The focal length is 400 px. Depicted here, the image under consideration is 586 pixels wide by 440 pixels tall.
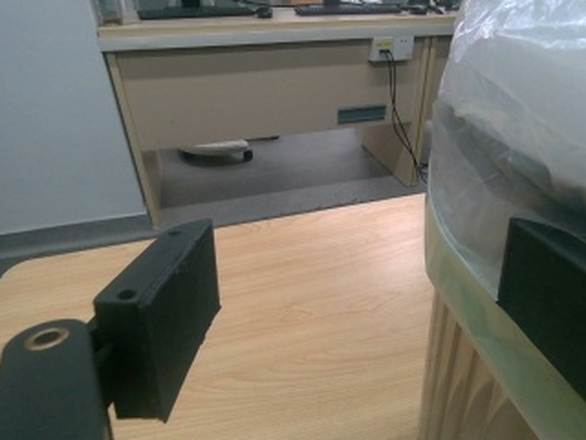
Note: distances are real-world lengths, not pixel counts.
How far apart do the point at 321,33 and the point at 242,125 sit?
1.424 ft

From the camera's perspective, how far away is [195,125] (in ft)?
4.84

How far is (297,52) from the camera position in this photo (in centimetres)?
140.9

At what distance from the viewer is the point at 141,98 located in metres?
1.38

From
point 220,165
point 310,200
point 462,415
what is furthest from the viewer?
point 220,165

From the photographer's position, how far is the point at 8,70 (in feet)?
4.03

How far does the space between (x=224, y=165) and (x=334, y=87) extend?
0.77m

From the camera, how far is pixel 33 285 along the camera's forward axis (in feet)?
1.48

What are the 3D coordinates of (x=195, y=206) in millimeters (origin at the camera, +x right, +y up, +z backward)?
(-419, 60, -1738)

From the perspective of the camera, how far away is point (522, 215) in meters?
0.09

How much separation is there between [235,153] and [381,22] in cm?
98.3

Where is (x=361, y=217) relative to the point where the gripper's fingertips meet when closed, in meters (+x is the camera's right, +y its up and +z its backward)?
(0.079, 0.010, -0.435)

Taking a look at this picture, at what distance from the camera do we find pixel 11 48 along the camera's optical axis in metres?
1.20

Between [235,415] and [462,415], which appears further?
[235,415]

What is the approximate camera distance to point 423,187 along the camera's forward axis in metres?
1.79

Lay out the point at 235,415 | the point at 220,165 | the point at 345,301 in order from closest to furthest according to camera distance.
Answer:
the point at 235,415 < the point at 345,301 < the point at 220,165

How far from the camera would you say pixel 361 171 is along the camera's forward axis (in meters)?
1.96

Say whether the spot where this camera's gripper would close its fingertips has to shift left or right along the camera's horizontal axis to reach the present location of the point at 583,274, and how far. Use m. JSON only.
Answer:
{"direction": "right", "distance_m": 0.034}

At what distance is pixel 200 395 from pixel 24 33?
131.2cm

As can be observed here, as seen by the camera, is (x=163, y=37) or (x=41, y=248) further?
(x=41, y=248)

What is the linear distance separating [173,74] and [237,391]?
1265 millimetres

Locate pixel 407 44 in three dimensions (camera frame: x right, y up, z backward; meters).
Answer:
(0.435, 0.663, -1.472)

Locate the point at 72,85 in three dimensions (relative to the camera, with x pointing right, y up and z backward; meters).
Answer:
(-0.696, 0.427, -1.289)

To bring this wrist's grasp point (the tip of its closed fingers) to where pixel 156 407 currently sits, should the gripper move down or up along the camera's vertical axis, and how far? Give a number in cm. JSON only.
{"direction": "down", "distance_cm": 2.7}

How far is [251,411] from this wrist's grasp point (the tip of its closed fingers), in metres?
0.25

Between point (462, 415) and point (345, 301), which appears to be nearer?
point (462, 415)

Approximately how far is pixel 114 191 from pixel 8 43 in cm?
54.0
